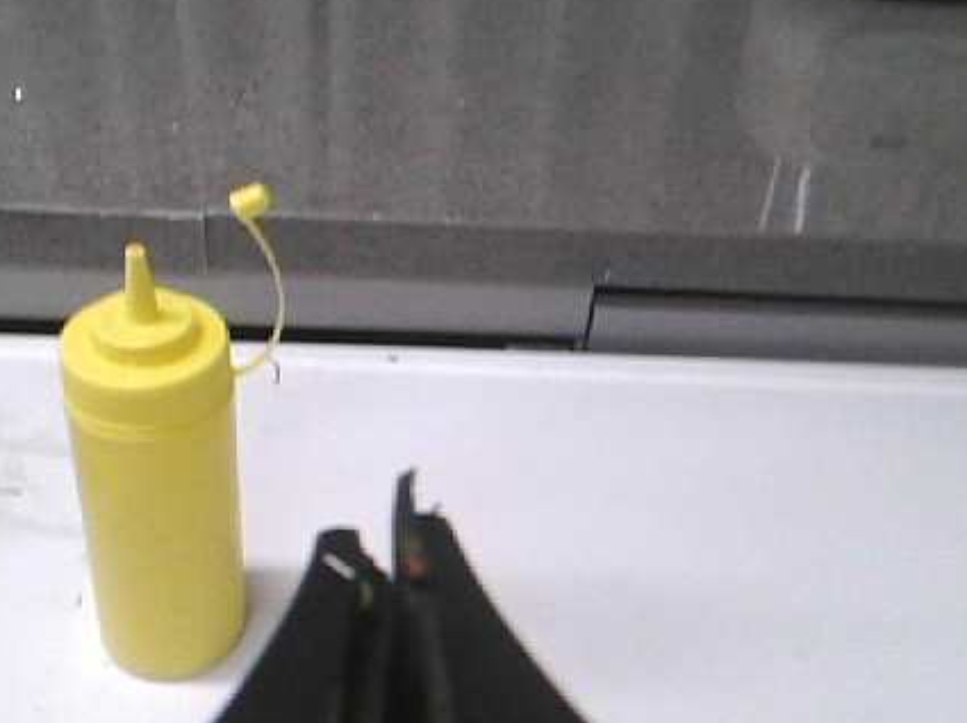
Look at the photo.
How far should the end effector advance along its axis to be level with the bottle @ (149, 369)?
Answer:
approx. 255 mm
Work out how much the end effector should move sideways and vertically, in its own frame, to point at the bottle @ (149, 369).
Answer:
80 mm to the left and 86 mm down
